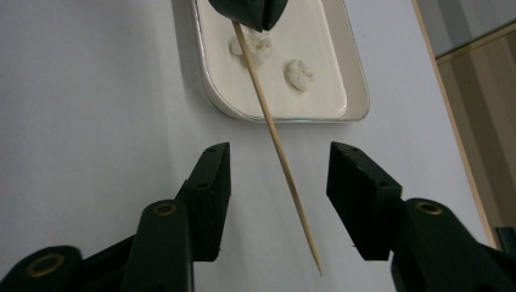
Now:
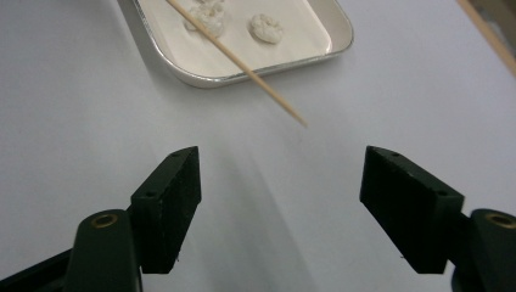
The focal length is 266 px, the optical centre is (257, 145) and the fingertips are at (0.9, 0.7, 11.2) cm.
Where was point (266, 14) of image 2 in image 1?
[304, 62]
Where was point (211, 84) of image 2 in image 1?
[238, 117]
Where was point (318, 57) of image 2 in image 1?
[335, 120]
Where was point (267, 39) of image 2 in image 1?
[298, 86]
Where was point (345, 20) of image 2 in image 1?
[365, 90]
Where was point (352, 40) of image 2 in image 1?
[367, 112]
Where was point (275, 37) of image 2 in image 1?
[306, 86]
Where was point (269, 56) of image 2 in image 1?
[294, 102]
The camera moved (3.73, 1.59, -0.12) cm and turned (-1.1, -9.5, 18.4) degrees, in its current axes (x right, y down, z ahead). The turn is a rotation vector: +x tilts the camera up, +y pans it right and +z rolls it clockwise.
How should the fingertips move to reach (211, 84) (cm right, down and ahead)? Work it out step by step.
Match in image 1: (238, 117)
Lens distortion: small
Corrected for the turn = (238, 117) rotated by (1.1, 9.5, -18.4) degrees = (273, 112)
Shift in x = 273 - 211 = 62 px
Pixels from centre = 273 - 257 = 16 px
Depth = (focal length × move right - pixels from centre × move ahead) / shift = (266 × 3.73 - 16 × (-0.12)) / 62 = (992.18 - (-1.92)) / 62 = 994.1 / 62 = 16.0 cm
Right of the camera = (x - centre x) × depth / focal length = (211 - 257) × 16.0 / 266 = -2.8 cm
Down from the camera = (y - centre y) × depth / focal length = (84 - 145) × 16.0 / 266 = -3.7 cm
From the fingertips = (right, down, depth) - fingertips = (-2.8, -3.7, 16.0) - (0.9, 0.7, 11.2) = (-3.7, -4.4, 4.8) cm
Would the fingertips close on that exact spot? no
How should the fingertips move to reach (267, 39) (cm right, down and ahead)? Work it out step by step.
Match in image 1: (298, 86)
Lens distortion: small
Corrected for the turn = (298, 86) rotated by (1.1, 9.5, -18.4) degrees = (321, 61)
Shift in x = 321 - 267 = 54 px
Pixels from centre = 321 - 257 = 64 px
Depth = (focal length × move right - pixels from centre × move ahead) / shift = (266 × 3.73 - 64 × (-0.12)) / 54 = (992.18 - (-7.68)) / 54 = 999.86 / 54 = 18.5 cm
Right of the camera = (x - centre x) × depth / focal length = (267 - 257) × 18.5 / 266 = 0.7 cm
Down from the camera = (y - centre y) × depth / focal length = (39 - 145) × 18.5 / 266 = -7.4 cm
From the fingertips = (right, down, depth) - fingertips = (0.7, -7.4, 18.5) - (0.9, 0.7, 11.2) = (-0.2, -8.1, 7.3) cm
Would the fingertips close on that exact spot? no
